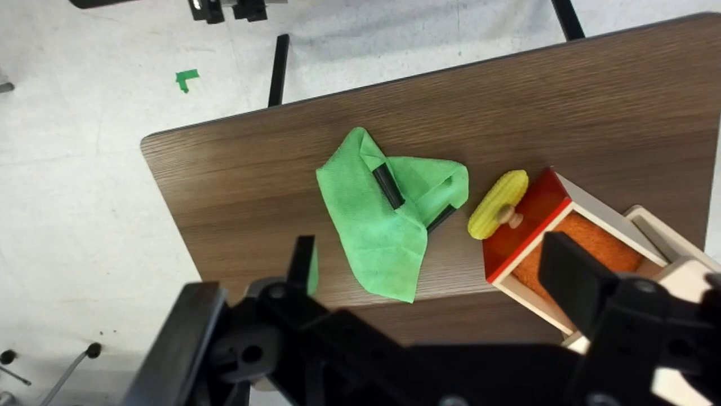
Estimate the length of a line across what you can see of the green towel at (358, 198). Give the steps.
True size ~ 14.3 cm
Endpoints: (316, 176), (428, 235)
Apparent size = sqrt((428 - 316)**2 + (235 - 176)**2) = 127 px
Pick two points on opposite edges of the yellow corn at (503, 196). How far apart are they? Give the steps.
True size ~ 9.1 cm
Endpoints: (471, 236), (524, 170)
Apparent size = sqrt((524 - 471)**2 + (236 - 170)**2) = 85 px
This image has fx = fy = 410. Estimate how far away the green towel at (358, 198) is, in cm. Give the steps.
Distance from the camera = focal length * true size / apparent size = 410 * 14.3 / 127 = 46.2 cm
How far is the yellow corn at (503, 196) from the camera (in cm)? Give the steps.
Distance from the camera = focal length * true size / apparent size = 410 * 9.1 / 85 = 43.9 cm
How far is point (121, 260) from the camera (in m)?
1.68
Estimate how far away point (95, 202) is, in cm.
156.4
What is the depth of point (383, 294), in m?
0.53
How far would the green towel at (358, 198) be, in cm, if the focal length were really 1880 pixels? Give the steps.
Distance from the camera = focal length * true size / apparent size = 1880 * 14.3 / 127 = 211.7 cm
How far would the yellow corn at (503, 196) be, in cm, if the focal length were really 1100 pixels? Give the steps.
Distance from the camera = focal length * true size / apparent size = 1100 * 9.1 / 85 = 117.8 cm
